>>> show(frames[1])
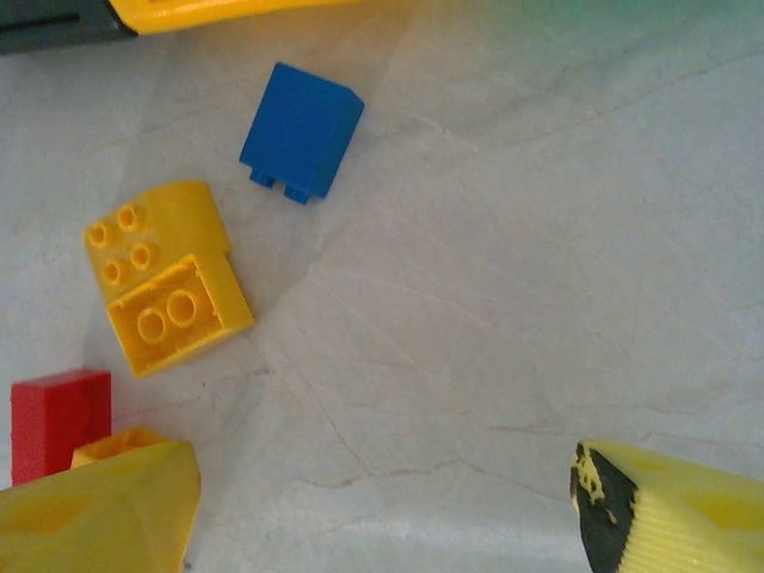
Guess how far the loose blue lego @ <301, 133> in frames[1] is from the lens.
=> Roughly 163 mm
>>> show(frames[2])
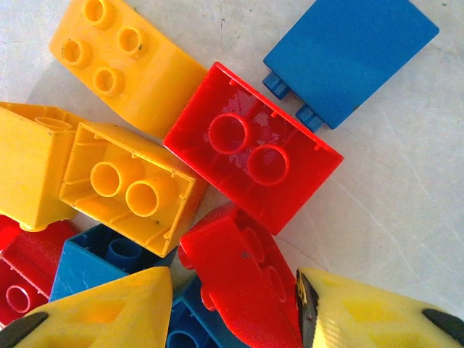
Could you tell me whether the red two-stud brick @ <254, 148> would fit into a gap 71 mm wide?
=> Yes
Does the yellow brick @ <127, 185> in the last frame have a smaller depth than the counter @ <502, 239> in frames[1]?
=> Yes
